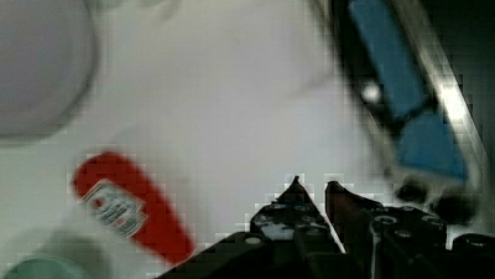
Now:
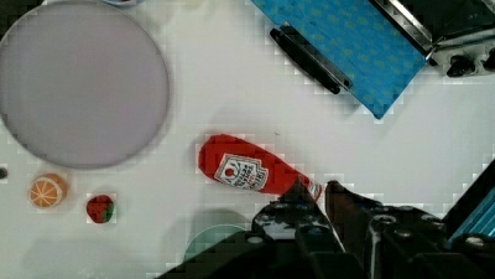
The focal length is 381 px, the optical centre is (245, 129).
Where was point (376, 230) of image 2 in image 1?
on the gripper
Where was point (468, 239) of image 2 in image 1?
on the gripper
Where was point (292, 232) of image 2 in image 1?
on the gripper
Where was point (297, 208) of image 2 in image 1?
on the gripper
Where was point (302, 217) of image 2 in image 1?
on the gripper
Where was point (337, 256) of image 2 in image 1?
on the gripper
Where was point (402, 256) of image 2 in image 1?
on the gripper
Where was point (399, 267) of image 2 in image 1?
on the gripper
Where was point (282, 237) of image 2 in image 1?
on the gripper
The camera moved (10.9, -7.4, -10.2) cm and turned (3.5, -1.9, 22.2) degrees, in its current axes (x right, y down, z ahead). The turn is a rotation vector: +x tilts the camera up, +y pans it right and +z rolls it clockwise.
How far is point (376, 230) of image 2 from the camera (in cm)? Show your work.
In image 1: it moves with the camera, so can't triangulate
Estimated depth ≈ 12.5 cm
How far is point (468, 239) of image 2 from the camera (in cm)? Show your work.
In image 1: it moves with the camera, so can't triangulate
Estimated depth ≈ 10.7 cm
